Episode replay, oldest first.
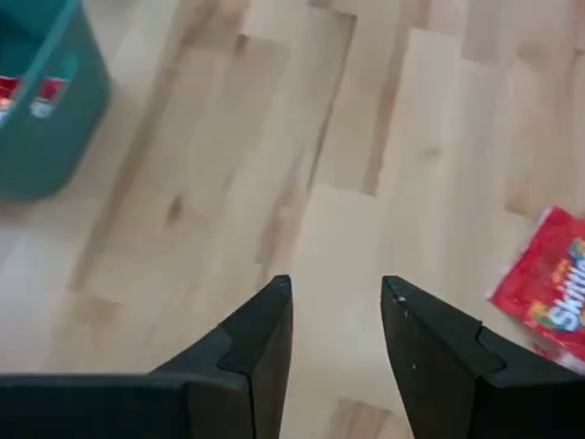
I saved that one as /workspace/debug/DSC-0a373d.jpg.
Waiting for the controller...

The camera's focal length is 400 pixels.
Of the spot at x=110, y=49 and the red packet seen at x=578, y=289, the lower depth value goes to the red packet seen at x=578, y=289.
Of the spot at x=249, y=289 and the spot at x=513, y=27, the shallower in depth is the spot at x=249, y=289.
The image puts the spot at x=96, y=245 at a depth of 25.7 cm.
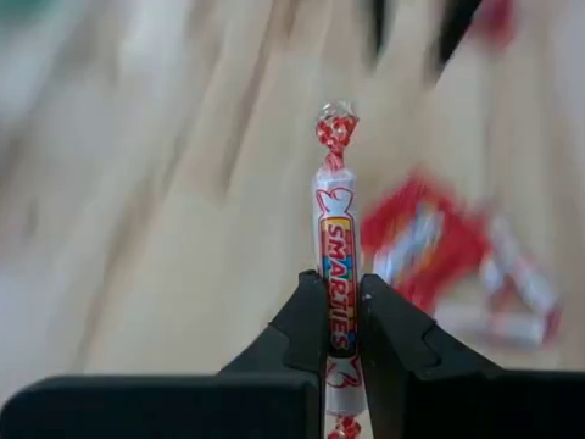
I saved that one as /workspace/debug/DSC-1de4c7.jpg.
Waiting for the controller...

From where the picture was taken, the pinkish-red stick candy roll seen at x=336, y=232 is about 9.7 cm away.
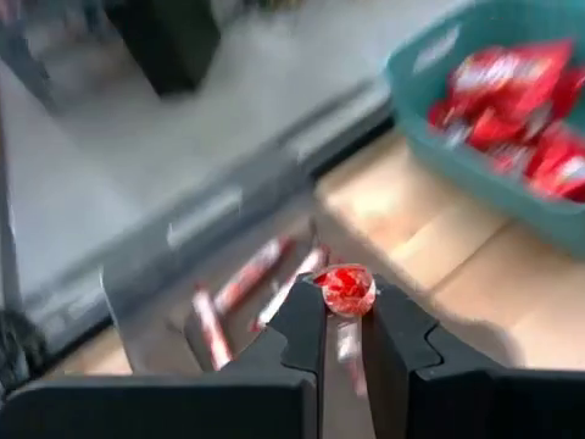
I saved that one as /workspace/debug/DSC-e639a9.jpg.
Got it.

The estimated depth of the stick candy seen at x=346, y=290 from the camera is 9.3 cm.
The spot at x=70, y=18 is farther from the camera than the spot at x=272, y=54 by 65.6 cm.
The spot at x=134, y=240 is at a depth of 24.9 cm.
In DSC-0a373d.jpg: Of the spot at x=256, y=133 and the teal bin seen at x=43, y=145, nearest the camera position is the teal bin seen at x=43, y=145.
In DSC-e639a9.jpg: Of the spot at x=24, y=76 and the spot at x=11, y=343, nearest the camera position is the spot at x=11, y=343.
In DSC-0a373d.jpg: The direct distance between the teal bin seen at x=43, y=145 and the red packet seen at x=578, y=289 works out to 33.0 cm.
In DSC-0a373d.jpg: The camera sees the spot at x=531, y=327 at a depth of 23.3 cm.
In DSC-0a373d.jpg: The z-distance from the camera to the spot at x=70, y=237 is 25.9 cm.
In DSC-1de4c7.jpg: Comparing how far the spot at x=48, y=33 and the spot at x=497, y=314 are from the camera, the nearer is the spot at x=497, y=314.
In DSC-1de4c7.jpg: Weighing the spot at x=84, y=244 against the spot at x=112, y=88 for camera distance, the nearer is the spot at x=84, y=244.
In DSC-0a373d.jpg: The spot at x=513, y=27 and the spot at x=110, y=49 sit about 32.5 cm from each other.
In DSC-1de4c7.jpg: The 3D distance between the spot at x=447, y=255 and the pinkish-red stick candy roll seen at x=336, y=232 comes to 17.1 cm.
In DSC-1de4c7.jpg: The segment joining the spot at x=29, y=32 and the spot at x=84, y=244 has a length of 22.6 cm.
